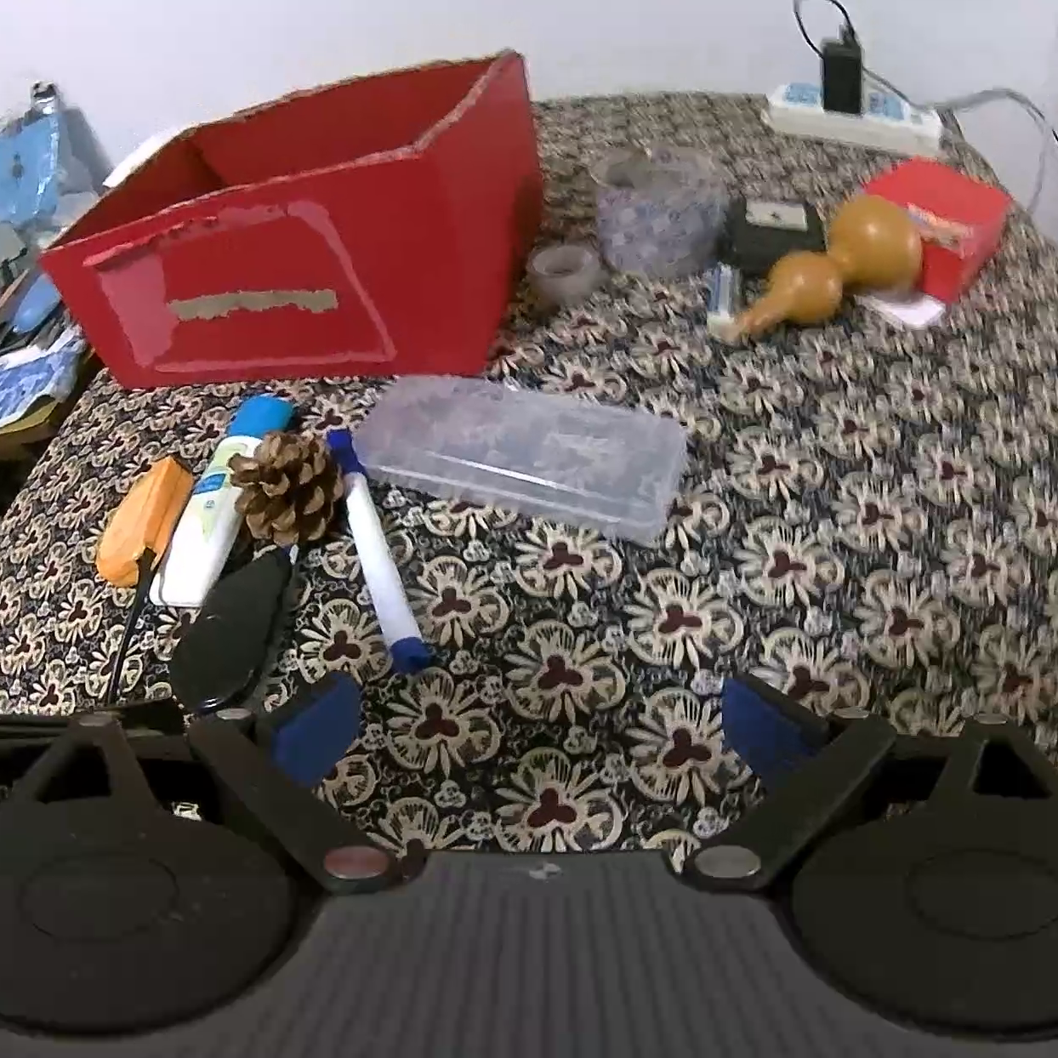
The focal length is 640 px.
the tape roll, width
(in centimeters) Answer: about 4.5 cm
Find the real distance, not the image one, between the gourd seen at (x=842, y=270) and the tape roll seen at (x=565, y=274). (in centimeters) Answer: about 15.4 cm
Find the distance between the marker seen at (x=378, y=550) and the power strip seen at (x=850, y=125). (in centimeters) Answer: about 52.5 cm
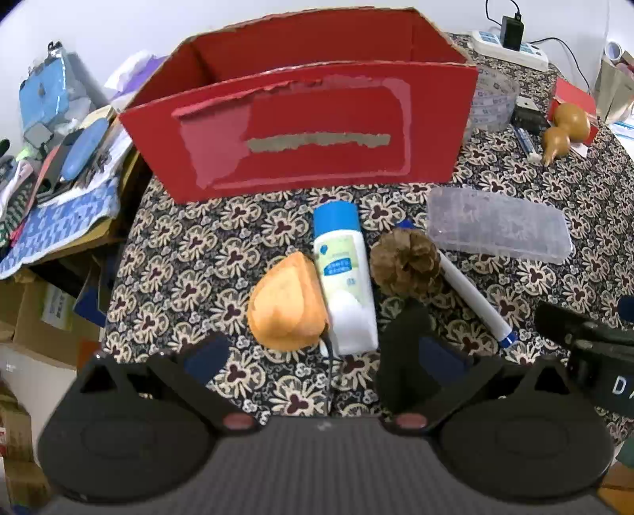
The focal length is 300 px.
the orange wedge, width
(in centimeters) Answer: about 5.7 cm
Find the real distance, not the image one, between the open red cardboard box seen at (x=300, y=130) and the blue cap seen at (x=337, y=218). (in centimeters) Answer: about 7.6 cm
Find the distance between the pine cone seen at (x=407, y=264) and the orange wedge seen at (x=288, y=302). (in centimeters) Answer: about 8.3 cm
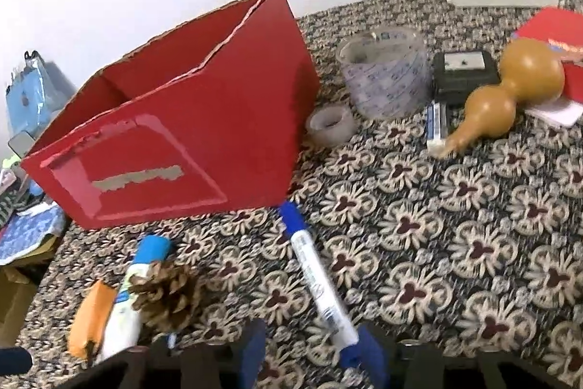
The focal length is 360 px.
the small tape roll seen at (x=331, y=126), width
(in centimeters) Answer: about 4.6 cm
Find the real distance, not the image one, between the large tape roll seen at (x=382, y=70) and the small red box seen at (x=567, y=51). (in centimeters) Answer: about 16.8 cm
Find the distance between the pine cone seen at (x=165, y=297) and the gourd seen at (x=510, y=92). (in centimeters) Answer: about 28.8 cm
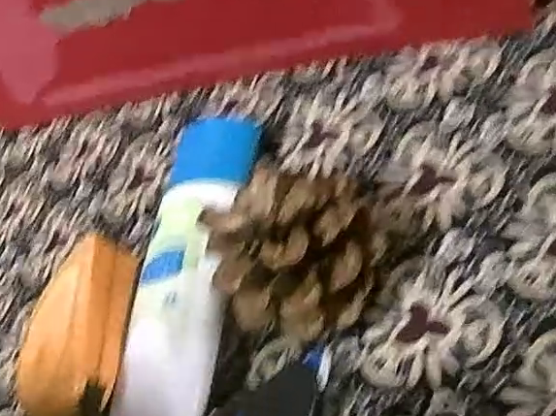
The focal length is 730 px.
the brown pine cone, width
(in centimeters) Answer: about 4.9 cm
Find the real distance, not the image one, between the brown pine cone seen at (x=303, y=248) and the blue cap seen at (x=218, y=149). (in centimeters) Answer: about 7.4 cm
